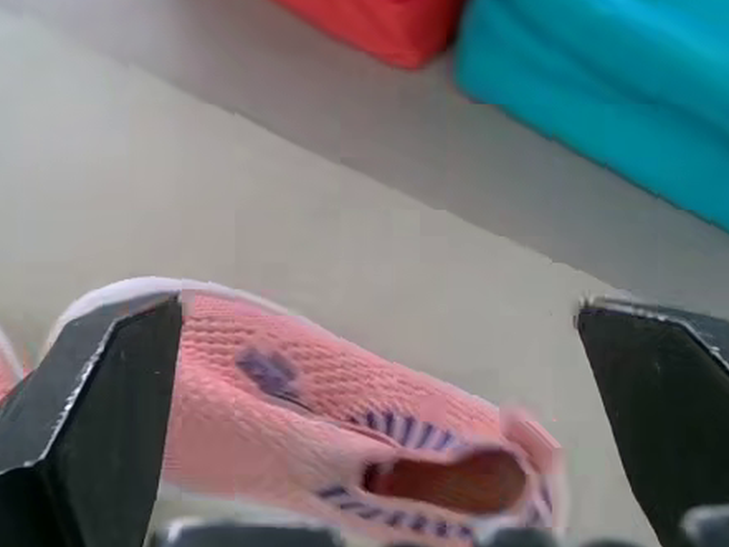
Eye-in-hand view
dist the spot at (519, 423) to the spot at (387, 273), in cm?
Straight-line distance, the spot at (519, 423) to the spot at (387, 273): 10.8 centimetres.
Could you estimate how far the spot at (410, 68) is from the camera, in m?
The estimated depth of the spot at (410, 68) from the camera is 0.363 metres.
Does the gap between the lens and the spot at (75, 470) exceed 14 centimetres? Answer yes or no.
No
